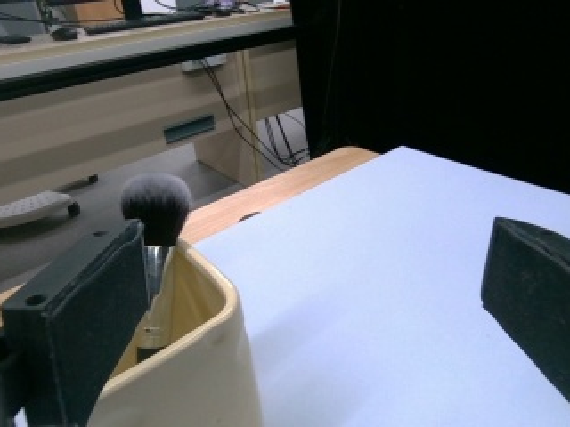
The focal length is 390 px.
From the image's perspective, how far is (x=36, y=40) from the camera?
4.105 ft

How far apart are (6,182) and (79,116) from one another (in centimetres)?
30.2

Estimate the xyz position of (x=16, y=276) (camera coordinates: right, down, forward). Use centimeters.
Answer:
(-99.2, 23.4, 139.0)

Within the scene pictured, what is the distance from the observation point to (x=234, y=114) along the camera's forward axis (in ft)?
5.16

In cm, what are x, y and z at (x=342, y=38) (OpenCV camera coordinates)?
(19.6, -59.8, 131.7)

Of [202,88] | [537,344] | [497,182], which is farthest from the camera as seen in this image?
[202,88]

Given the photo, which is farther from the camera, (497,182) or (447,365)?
(497,182)

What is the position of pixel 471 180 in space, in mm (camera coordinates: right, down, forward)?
(220, -39, 463)

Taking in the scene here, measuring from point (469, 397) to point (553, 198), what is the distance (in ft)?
0.91

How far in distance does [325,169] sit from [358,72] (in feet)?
3.26

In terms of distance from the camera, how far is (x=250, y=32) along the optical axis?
1.14 m

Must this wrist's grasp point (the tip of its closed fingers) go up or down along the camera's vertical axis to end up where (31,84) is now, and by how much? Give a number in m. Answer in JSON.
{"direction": "up", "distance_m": 0.301}

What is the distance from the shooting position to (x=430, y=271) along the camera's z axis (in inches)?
13.25

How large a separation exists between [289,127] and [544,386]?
189.8 centimetres

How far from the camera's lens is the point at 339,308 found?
0.31m

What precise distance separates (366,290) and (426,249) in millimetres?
81

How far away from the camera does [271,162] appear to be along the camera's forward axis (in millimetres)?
1846

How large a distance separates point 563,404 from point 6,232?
2.01m

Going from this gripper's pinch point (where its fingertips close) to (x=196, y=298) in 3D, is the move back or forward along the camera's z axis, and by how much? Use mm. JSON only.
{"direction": "forward", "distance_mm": 101}

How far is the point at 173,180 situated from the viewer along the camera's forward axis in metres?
0.19

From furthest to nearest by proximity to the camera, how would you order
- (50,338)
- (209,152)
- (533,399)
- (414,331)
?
(209,152), (414,331), (533,399), (50,338)

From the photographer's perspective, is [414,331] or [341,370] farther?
[414,331]

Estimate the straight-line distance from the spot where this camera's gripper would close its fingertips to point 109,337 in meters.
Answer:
0.06

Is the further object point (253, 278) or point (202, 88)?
point (202, 88)

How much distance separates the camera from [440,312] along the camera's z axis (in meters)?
0.30

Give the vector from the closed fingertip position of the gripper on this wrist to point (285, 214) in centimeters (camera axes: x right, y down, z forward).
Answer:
(-0.5, -0.7, 32.0)

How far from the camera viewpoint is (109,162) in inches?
52.87
